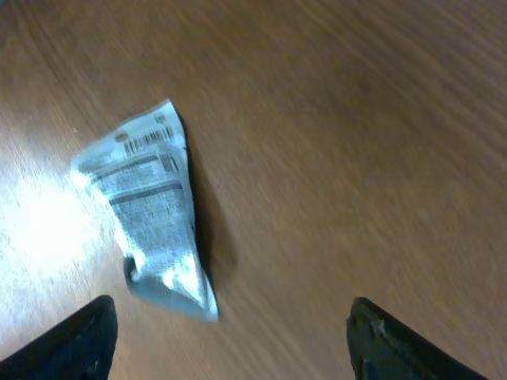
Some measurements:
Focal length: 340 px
Operator: How far would the fingers have to move in a straight line to touch the silver packet?
1: 52.1 cm
2: 11.5 cm
3: 24.5 cm
Robot: 2
